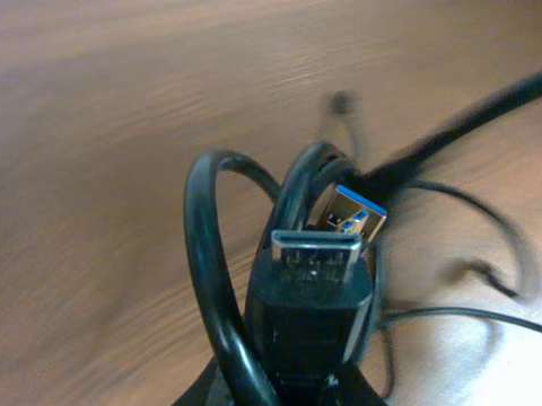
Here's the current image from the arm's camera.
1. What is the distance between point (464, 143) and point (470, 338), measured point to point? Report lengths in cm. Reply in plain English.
The Euclidean distance from point (464, 143) to point (470, 338) measures 20.2 cm.
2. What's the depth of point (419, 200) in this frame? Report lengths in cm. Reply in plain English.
Measured from the camera, point (419, 200) is 33.6 cm away.
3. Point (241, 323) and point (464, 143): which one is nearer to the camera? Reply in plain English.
For point (241, 323) versus point (464, 143), closer to the camera is point (241, 323).
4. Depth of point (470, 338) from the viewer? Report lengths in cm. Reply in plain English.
Point (470, 338) appears at a camera distance of 28.5 cm.
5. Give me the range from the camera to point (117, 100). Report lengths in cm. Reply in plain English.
The z-distance from the camera to point (117, 100) is 33.1 cm.
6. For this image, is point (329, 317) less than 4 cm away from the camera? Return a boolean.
False
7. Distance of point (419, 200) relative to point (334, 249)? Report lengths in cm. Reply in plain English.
distance from point (334, 249) to point (419, 200) is roughly 30.0 cm
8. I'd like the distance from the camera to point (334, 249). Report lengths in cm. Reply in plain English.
In this image, the depth of point (334, 249) is roughly 6.5 cm.
